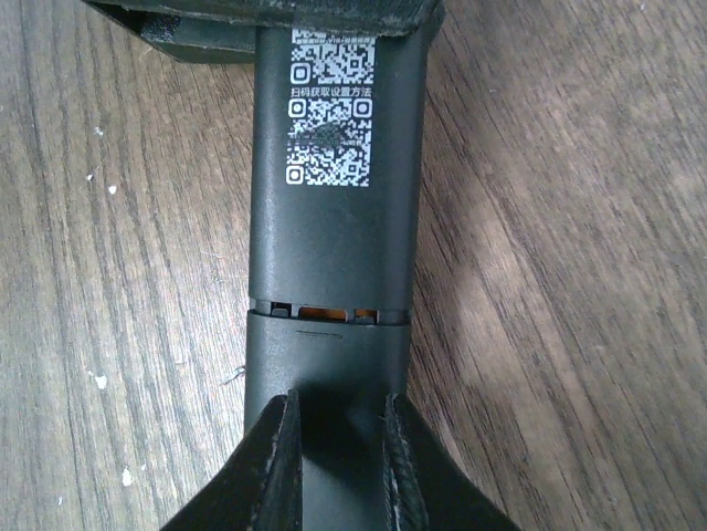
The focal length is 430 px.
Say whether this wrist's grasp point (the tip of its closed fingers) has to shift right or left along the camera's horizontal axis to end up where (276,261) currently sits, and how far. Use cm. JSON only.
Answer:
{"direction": "left", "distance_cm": 1.8}

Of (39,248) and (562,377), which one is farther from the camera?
(39,248)

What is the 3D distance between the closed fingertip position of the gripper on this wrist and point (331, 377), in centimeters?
1.1

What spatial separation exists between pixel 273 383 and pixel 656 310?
89mm

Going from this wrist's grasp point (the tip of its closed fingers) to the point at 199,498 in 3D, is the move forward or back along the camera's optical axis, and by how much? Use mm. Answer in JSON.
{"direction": "back", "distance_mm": 39}

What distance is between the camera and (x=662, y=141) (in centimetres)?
10.1

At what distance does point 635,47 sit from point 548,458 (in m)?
0.10

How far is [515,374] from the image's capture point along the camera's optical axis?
105 mm

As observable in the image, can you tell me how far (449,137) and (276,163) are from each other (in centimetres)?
5.1

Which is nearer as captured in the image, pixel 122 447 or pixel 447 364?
pixel 447 364

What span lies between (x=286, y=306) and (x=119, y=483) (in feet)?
0.31

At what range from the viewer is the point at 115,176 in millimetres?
159

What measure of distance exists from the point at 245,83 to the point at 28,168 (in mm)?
105

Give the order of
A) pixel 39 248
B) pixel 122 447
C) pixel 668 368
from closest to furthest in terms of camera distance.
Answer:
pixel 668 368 < pixel 122 447 < pixel 39 248

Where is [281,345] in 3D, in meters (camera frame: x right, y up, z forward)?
(-0.016, -0.018, 0.098)

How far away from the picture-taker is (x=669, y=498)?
0.09 meters

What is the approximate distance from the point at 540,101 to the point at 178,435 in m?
0.14

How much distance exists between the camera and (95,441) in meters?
0.14

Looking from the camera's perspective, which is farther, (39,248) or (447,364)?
(39,248)

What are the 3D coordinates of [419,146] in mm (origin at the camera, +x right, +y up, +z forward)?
(15, 27, 97)

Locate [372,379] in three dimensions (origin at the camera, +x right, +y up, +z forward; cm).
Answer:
(0.5, -2.5, 9.5)

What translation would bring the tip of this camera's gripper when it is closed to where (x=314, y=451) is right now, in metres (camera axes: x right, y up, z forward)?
(-0.010, -0.008, 0.002)

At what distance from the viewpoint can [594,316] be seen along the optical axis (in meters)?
0.10

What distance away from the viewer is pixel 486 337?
10.8 centimetres

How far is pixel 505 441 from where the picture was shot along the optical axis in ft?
0.34

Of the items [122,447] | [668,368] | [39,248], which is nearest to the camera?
[668,368]

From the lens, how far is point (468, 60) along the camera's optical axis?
0.12 metres
